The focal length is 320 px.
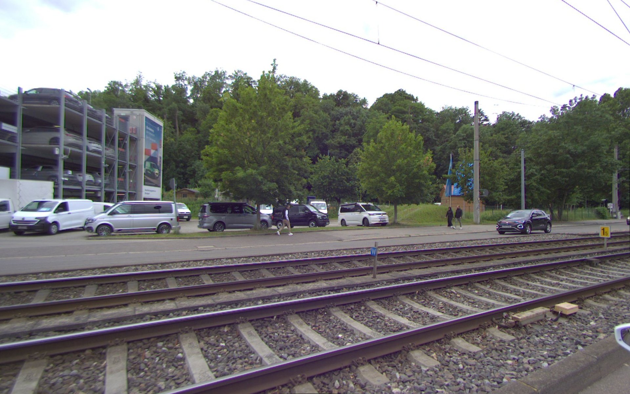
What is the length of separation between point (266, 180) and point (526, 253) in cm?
1381

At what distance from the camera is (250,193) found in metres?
18.4

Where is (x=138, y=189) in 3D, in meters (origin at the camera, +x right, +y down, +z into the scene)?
(-18.93, -1.03, 34.24)

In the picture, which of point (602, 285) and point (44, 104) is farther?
point (44, 104)

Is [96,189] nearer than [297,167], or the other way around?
[297,167]

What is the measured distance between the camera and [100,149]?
2786 cm

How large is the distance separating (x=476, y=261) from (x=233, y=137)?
1455cm

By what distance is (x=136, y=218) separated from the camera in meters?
18.6

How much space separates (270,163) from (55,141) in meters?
16.3

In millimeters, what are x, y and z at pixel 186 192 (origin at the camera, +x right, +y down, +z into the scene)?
(-19239, -916, 47564)

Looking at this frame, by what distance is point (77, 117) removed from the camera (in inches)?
1035

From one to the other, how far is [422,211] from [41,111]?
34.1m

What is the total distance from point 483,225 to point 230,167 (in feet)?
68.5

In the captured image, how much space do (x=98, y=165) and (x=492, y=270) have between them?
119 ft

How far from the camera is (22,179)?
65.2 ft

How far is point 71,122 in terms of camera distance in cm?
2804

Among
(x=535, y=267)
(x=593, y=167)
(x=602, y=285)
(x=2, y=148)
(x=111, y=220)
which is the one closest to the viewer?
(x=602, y=285)

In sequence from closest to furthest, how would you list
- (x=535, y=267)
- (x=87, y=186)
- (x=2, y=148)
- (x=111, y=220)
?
(x=535, y=267) → (x=111, y=220) → (x=2, y=148) → (x=87, y=186)

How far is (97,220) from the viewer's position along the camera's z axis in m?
17.6

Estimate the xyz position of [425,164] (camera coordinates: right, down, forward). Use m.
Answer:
(8.33, -2.63, 24.90)

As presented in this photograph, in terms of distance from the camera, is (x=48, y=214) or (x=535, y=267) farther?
(x=48, y=214)

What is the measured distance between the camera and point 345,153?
76914 mm

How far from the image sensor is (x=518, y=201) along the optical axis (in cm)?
3619
